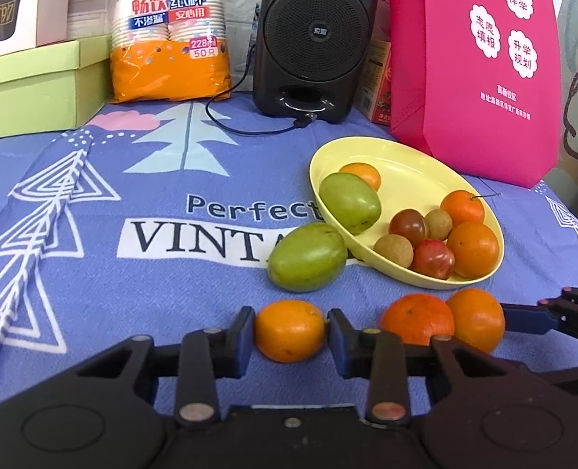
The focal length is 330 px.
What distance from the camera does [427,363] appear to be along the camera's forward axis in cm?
9.0

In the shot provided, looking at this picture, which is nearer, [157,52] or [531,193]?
[157,52]

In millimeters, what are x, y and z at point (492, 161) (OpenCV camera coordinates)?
(258, -93, 353)

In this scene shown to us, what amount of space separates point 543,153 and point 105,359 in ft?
1.796

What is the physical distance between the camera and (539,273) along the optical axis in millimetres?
249

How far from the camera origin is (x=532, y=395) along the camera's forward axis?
0.052 metres

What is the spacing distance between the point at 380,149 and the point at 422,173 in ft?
0.172

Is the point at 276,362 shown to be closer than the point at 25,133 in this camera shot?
Yes

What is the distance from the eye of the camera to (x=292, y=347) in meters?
0.138

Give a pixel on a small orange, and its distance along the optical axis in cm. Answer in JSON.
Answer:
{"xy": [289, 329], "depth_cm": 13.8}

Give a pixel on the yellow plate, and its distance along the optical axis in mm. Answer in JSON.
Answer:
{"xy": [411, 166], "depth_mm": 330}

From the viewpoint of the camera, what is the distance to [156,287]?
169mm

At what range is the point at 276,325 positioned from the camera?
0.140 metres

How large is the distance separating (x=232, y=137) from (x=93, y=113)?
0.552 feet

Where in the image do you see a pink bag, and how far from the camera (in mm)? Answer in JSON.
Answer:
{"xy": [481, 61], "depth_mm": 304}

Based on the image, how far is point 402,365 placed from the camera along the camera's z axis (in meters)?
0.079

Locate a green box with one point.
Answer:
(11,91)

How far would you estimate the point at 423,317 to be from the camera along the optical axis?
0.152 metres

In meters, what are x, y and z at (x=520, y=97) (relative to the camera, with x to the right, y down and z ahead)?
(0.316, -0.189, 0.339)

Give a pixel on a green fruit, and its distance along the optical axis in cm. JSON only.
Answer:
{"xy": [308, 256], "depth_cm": 17.9}

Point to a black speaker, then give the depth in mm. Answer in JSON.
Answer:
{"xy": [317, 30], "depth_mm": 305}

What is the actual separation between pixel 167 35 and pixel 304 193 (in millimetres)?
247

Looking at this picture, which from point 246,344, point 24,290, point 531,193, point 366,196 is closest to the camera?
point 246,344
